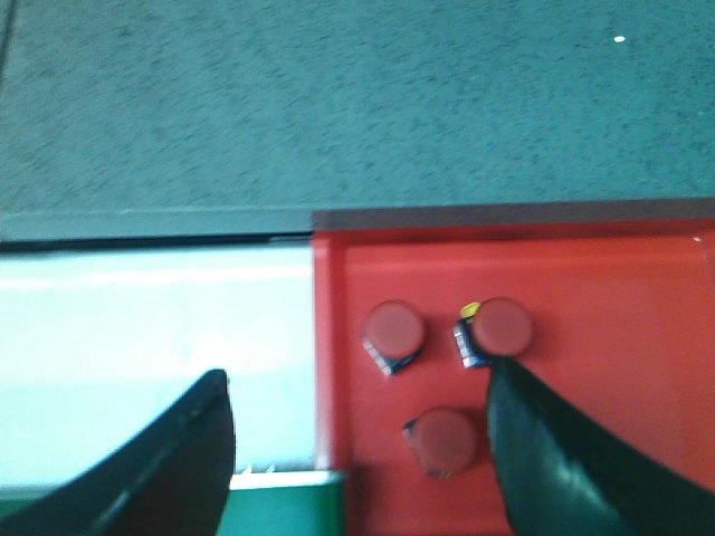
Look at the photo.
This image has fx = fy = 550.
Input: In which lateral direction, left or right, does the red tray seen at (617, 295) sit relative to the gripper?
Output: right
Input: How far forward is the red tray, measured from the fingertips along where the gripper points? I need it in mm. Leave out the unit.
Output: 287
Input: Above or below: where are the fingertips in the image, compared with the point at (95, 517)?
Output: above
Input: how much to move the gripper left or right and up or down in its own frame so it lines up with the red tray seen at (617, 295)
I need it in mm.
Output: 195 right; 105 down
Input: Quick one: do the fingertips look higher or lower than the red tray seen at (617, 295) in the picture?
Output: lower
